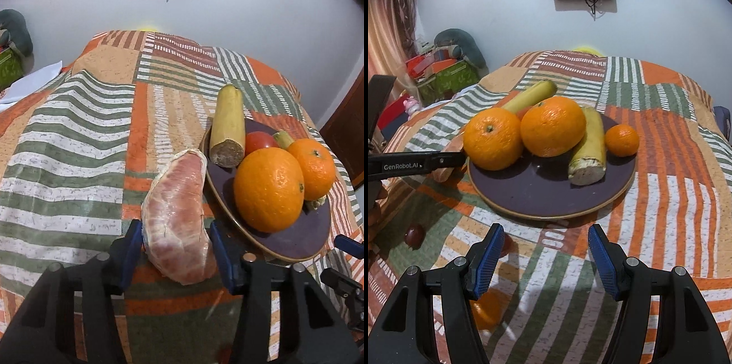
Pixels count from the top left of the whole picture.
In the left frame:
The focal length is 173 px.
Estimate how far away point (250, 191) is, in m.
0.105
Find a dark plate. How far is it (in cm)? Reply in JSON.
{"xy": [297, 241], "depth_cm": 13.4}
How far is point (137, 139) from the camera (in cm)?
16.3
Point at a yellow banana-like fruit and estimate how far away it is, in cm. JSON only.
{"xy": [227, 126], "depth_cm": 14.7}
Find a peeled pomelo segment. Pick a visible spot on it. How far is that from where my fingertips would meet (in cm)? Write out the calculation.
Where the fingertips would meet: at (177, 225), depth ≈ 13.1 cm
Peeled pomelo segment: at (177, 224), depth ≈ 10.5 cm
Ahead = object depth − fingertip depth = 10.5 − 13.1 = -2.6 cm
Right of the fingertips ≈ 0.0 cm
Down from the fingertips ≈ -0.8 cm
Straight-line distance = √(ahead² + right² + down²) = √((-2.6)² + 0.0² + (-0.8)²) = 2.7 cm
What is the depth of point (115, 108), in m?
0.191
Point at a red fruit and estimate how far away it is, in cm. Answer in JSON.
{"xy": [260, 142], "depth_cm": 14.9}
